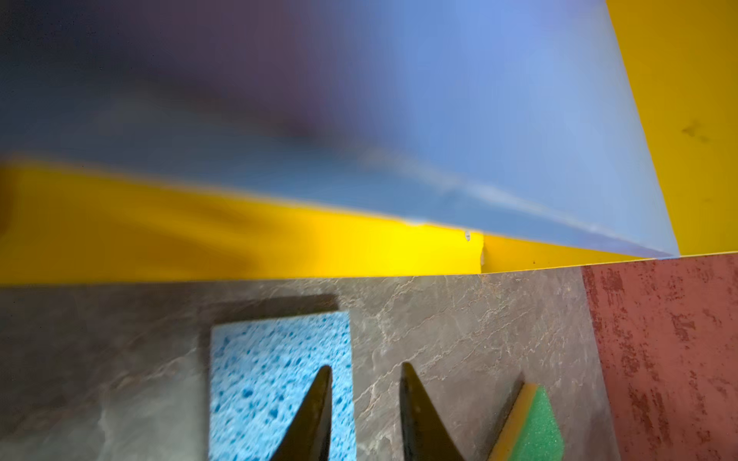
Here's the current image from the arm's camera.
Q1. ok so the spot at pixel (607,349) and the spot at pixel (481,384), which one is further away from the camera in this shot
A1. The spot at pixel (607,349)

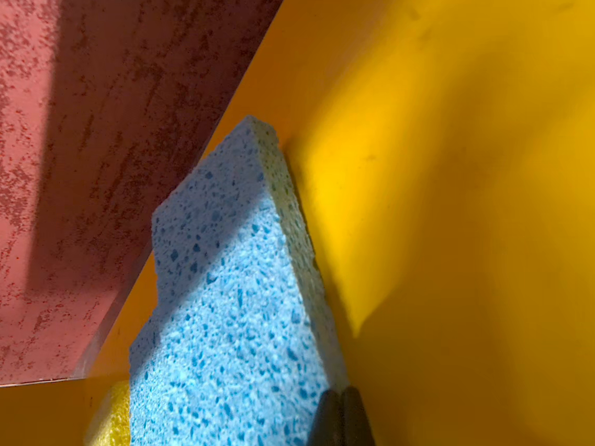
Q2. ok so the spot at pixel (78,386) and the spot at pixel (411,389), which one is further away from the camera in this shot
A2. The spot at pixel (78,386)

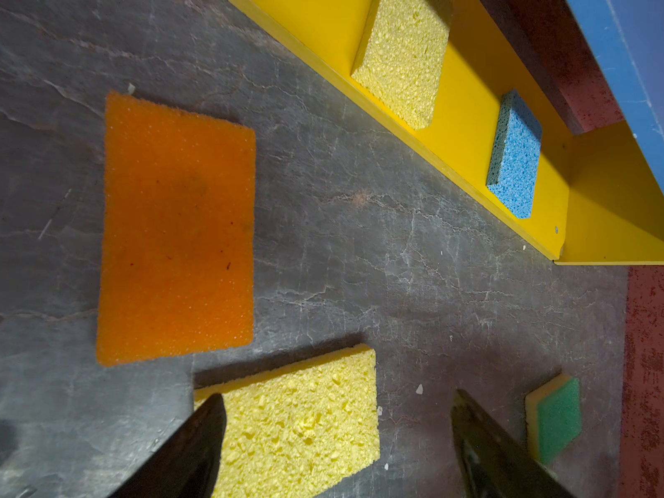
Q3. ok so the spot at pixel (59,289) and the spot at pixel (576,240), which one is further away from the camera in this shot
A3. The spot at pixel (576,240)

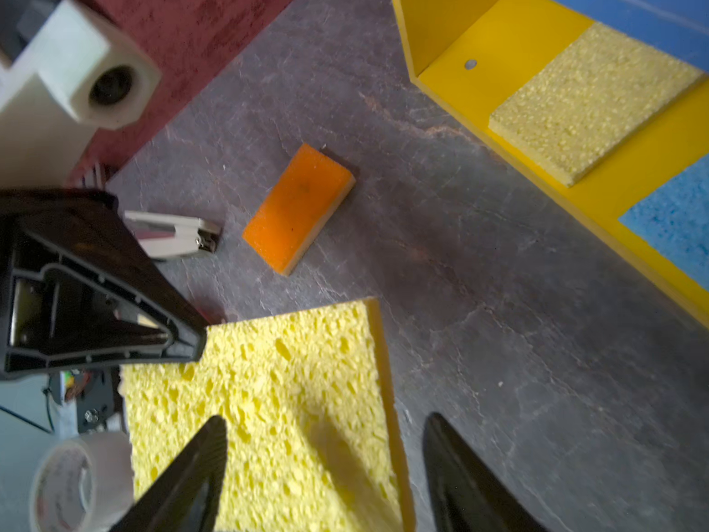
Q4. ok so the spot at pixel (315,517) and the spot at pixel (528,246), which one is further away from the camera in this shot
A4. The spot at pixel (528,246)

